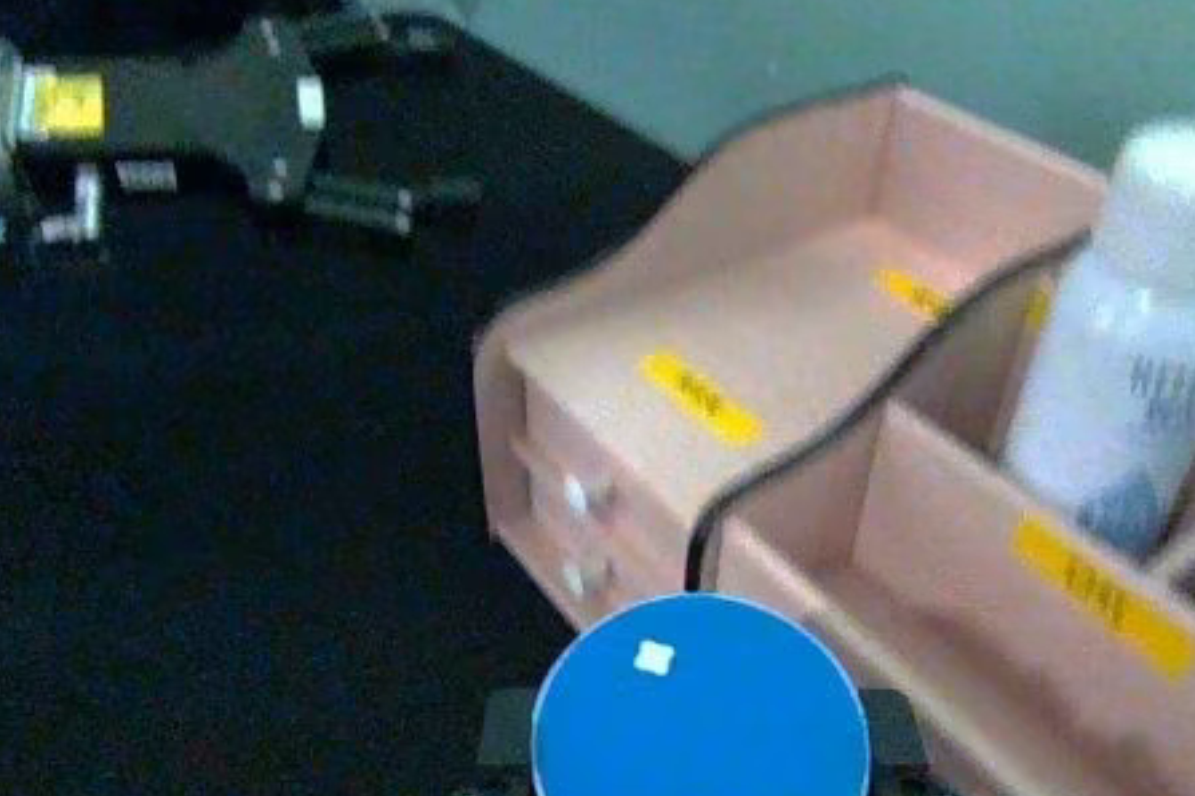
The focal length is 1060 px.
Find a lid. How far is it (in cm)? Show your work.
Pixel: (699, 743)
Opposite edges: (536, 751), (867, 751)
Size in pixels = 867 - 536 = 331 px
Actual size ~ 4.5 cm
Depth = focal length * actual size / size in pixels = 1060 * 4.5 / 331 = 14.4 cm
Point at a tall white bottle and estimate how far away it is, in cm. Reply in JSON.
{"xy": [1145, 343], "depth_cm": 23.2}
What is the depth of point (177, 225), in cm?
56.3
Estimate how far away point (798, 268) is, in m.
0.392
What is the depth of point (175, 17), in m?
0.897
